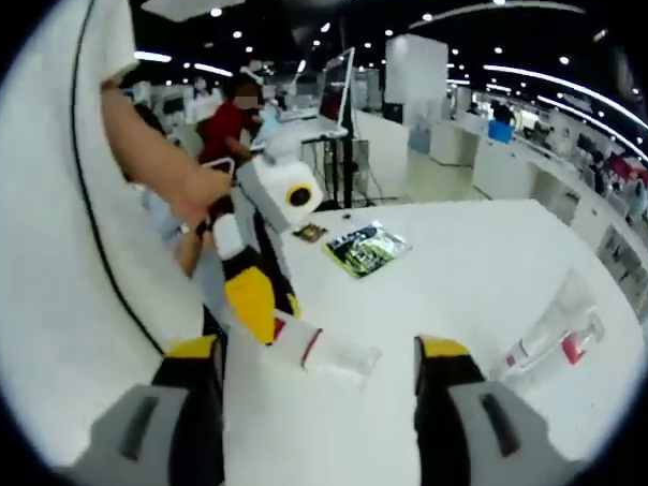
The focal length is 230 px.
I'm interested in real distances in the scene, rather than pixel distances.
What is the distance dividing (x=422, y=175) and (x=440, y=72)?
8.622 ft

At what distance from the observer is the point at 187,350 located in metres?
0.08

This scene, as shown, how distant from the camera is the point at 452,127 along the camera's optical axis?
2.71 m

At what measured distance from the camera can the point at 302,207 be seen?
0.756 ft

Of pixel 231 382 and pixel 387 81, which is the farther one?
pixel 387 81

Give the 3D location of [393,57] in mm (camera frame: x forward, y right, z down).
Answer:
(3183, 1421, -3706)

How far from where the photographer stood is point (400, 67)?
10.246 feet

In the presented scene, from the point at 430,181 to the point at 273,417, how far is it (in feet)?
9.50

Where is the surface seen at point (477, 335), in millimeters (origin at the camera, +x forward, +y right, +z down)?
(269, 242, 145)

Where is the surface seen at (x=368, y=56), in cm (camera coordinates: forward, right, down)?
(370.9, 104.9, -423.1)

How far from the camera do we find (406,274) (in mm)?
389

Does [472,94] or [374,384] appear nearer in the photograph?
[374,384]

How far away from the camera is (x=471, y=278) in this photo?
0.36 meters

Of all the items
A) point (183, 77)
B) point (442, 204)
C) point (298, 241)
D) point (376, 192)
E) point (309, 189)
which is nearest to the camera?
point (309, 189)

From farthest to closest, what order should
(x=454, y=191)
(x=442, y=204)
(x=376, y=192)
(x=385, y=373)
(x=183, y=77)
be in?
(x=183, y=77), (x=454, y=191), (x=376, y=192), (x=442, y=204), (x=385, y=373)

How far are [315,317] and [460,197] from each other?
8.293 ft

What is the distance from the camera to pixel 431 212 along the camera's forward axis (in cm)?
56.2

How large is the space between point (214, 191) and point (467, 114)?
3.58 meters

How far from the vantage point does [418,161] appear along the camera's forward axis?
3.18 m

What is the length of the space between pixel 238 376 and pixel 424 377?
0.26 metres

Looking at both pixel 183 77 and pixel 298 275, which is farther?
pixel 183 77

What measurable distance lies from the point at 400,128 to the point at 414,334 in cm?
196.5

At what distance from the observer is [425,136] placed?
134.03 inches
